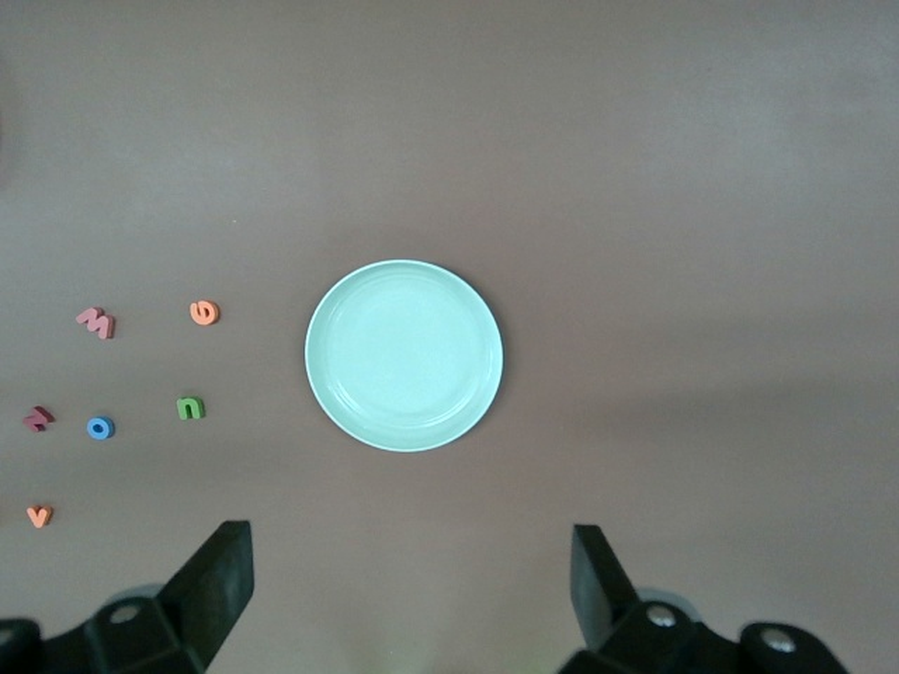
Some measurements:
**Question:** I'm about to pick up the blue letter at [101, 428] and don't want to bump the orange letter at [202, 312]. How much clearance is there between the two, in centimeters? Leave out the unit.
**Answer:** 15.3

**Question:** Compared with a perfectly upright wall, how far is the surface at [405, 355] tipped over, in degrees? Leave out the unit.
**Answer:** 90

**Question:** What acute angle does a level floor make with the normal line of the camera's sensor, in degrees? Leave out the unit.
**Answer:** 78

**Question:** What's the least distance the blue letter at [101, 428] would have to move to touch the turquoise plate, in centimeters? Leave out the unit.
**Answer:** 23.6

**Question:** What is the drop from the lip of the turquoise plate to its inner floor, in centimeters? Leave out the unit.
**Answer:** 1.7

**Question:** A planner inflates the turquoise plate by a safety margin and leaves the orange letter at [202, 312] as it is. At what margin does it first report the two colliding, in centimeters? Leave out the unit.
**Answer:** 10.0

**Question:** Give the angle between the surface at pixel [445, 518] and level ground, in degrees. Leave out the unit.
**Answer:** 0

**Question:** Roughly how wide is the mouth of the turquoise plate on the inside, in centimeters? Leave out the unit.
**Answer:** 18.7

